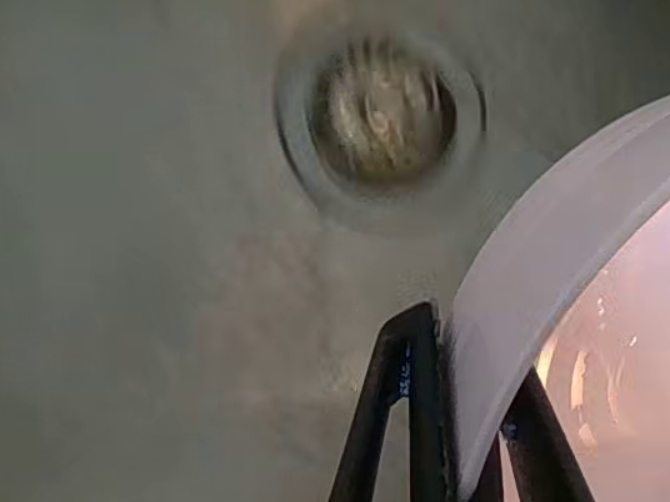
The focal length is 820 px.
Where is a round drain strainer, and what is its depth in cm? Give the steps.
Position in the image: (380, 116)
Edge pixels: (380, 11), (380, 230)
Span in the image = 230 - 11 = 219 px
Physical span ≈ 11.5 cm
Depth = focal length × physical span / span in the image = 820 × 11.5 / 219 = 43.1 cm
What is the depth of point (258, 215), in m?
0.42
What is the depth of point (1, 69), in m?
0.39
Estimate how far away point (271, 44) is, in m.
0.42
